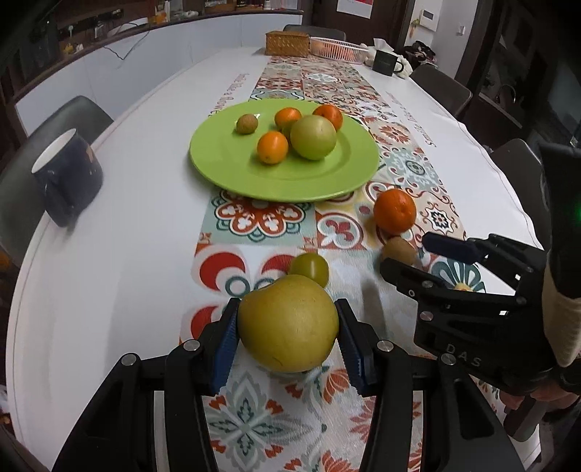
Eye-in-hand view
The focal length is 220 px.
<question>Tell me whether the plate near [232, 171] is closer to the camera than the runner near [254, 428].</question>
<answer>No</answer>
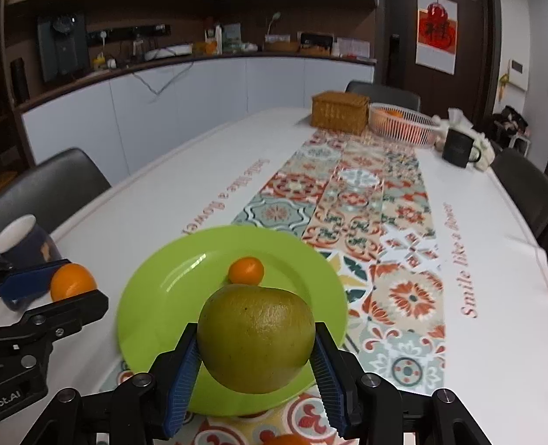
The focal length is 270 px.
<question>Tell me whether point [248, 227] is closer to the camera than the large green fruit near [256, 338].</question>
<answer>No</answer>
